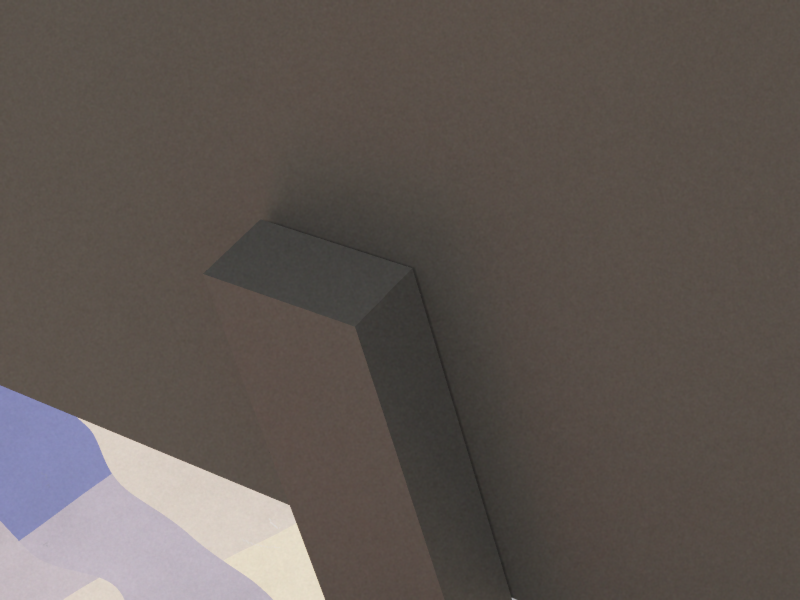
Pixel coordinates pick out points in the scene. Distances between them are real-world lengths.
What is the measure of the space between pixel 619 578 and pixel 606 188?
15.2 cm

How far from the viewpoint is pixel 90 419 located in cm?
82.1

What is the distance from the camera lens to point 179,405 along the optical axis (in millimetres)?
771

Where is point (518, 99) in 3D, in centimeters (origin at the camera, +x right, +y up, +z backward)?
(2.8, 4.7, -55.8)

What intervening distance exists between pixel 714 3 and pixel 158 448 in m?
0.358

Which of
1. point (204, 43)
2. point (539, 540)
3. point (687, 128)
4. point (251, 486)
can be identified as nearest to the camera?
point (687, 128)

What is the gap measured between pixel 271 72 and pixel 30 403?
0.493 metres

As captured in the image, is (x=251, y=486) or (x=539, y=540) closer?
(x=539, y=540)

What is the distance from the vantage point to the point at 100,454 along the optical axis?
103.9 cm

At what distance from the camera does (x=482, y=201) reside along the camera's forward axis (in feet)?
1.947

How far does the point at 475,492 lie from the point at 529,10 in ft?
0.624

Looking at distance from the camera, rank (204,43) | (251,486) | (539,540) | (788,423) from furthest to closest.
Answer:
(251,486) → (539,540) → (204,43) → (788,423)

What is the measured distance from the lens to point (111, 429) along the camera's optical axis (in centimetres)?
81.6

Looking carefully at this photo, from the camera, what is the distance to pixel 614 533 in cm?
65.5

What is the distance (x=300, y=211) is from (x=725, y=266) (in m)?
0.144

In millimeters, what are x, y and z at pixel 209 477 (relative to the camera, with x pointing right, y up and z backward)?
(-81, -76, -1012)

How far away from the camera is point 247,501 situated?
995 millimetres

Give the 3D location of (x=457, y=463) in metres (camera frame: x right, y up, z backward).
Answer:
(0.016, -0.046, -0.671)

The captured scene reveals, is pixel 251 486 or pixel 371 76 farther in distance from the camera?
pixel 251 486

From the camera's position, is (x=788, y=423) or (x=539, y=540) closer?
(x=788, y=423)

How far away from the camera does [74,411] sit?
2.707 ft

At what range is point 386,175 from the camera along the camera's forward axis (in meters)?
0.612

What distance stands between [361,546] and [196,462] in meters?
0.113
